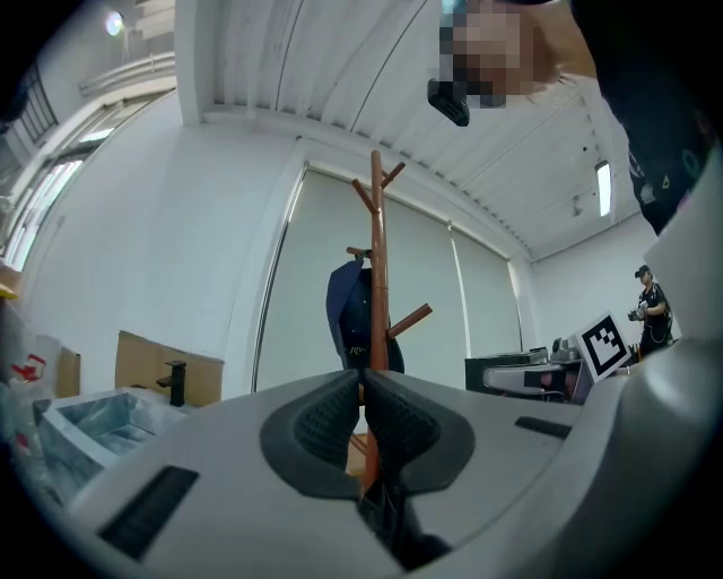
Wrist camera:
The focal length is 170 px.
distance from camera to the coat stand at column 376, row 271: 1.1 ft
the spot at pixel column 381, row 236 distance from viewpoint: 1.2 ft
lens-to-spot at pixel column 469, row 157 distance: 5.1 ft
camera depth of the spot at pixel column 260, row 356: 2.9 ft
depth to the spot at pixel column 330, row 182: 5.0 ft
range to the spot at pixel column 425, row 197: 6.1 ft
d(the coat stand at column 376, row 271, the spot at pixel column 367, row 161): 5.8 ft
closest to lens, the spot at pixel column 495, row 228 or the spot at pixel column 367, row 161: the spot at pixel column 367, row 161
